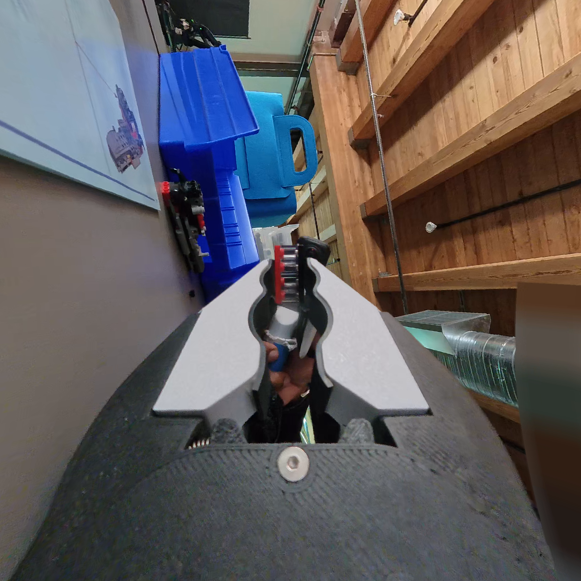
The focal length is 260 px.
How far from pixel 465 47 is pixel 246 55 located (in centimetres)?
339.2

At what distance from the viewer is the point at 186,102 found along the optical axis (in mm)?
310

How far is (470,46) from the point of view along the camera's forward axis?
2.458 meters

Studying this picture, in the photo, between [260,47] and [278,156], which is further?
[260,47]

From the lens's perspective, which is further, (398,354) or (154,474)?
(398,354)

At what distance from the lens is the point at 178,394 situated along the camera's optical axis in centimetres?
6.8

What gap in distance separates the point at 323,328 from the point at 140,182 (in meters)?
0.151

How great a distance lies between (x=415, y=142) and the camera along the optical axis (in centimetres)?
329.5

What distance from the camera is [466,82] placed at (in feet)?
8.385

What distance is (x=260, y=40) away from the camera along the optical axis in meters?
4.068

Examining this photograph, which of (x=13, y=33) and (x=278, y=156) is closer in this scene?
(x=13, y=33)

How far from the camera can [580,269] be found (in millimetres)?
1731

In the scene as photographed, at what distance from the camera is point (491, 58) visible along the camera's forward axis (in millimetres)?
2313

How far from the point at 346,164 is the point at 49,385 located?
478.9 centimetres

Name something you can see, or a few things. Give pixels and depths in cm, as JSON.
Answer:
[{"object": "grey table", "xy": [67, 281], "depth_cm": 7.6}, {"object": "blue plastic bin", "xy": [200, 148], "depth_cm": 25.6}, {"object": "small lego block", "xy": [279, 274], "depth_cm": 14.0}, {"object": "blue felt bag", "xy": [274, 168], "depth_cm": 67.2}]

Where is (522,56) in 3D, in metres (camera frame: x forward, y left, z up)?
(2.094, -1.888, 1.913)

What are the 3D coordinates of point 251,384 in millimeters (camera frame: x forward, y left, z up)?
(70, 11, -25)

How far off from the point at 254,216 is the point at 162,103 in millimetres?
399
